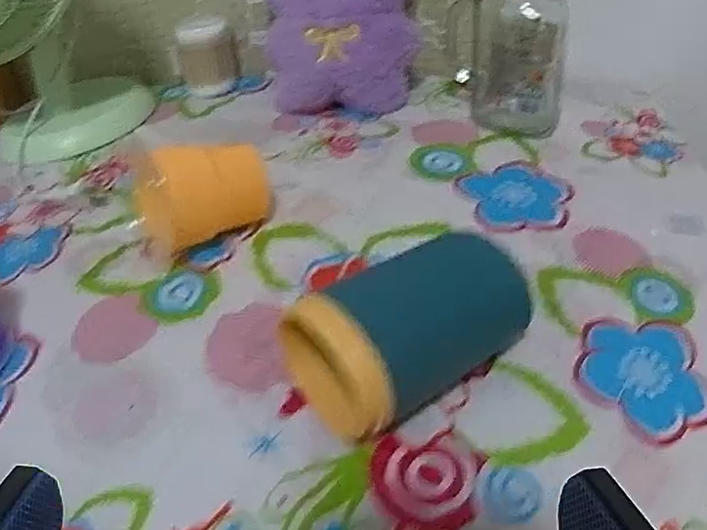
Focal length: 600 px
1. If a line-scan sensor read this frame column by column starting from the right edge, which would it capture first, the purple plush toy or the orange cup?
the purple plush toy
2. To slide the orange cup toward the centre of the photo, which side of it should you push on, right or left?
left
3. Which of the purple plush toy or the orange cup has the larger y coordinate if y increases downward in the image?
the orange cup
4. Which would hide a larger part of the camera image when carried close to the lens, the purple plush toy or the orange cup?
the purple plush toy
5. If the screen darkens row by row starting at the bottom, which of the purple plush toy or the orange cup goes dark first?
the orange cup
